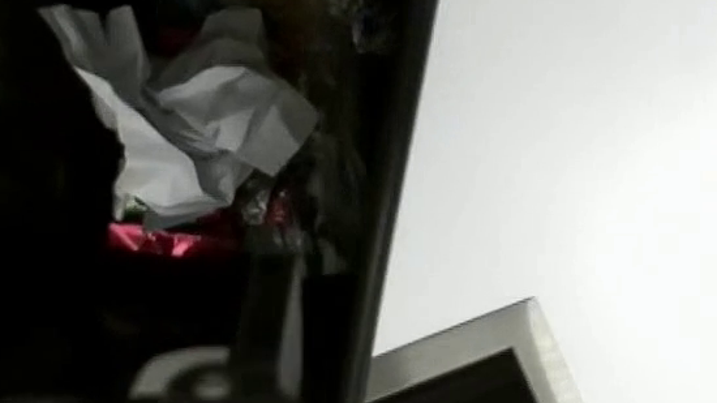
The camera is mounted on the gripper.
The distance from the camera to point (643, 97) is 36cm.
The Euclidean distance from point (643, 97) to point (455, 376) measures 14cm.
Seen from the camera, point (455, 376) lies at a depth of 40cm.
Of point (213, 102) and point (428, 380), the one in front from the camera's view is point (213, 102).
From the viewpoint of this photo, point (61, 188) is 36cm away.
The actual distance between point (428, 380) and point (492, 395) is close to 3cm.
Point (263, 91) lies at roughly 32cm from the camera.
